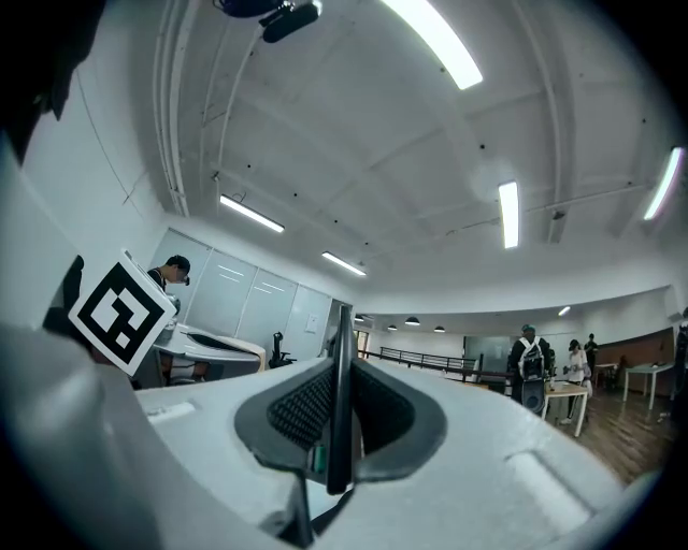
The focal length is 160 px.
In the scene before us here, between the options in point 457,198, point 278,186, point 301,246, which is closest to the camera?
point 457,198

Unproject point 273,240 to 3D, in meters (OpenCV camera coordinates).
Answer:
(-1.764, -0.879, 3.625)

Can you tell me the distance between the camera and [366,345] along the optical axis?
7618mm

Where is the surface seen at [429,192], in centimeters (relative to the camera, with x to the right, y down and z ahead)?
(133.0, -136.9, 230.4)

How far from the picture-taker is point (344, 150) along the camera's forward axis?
1995 mm

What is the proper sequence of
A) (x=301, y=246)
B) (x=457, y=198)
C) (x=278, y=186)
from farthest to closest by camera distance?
(x=301, y=246), (x=278, y=186), (x=457, y=198)

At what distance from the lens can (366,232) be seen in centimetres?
366.9

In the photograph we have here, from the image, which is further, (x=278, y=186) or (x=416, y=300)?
(x=416, y=300)

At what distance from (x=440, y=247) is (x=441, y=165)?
78.65 inches

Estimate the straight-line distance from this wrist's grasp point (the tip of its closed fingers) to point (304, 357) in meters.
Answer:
4.332

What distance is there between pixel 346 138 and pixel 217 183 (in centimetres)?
192.0

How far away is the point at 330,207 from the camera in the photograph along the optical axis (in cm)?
313.7

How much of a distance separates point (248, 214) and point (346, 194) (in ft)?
5.663

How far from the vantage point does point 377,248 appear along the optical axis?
13.606ft

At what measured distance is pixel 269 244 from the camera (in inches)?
139.88

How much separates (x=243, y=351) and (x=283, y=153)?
2.960 metres

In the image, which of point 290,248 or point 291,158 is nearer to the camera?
point 291,158

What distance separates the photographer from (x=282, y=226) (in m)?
2.619

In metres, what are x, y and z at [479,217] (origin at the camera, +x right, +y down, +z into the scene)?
(2.351, -1.057, 2.320)

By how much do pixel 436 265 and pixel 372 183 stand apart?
8.342ft

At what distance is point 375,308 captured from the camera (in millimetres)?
4690

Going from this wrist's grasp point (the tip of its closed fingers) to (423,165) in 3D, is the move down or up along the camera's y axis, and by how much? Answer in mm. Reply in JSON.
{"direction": "up", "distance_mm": 1636}

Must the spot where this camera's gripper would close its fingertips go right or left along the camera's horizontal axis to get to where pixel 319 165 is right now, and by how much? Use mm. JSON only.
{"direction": "left", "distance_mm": 439}

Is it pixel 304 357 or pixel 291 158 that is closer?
pixel 291 158

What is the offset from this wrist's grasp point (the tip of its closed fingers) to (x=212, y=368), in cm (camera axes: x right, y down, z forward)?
(-12.8, 3.9, 1.5)

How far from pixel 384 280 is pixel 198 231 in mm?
4811

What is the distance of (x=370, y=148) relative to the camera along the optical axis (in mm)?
1895
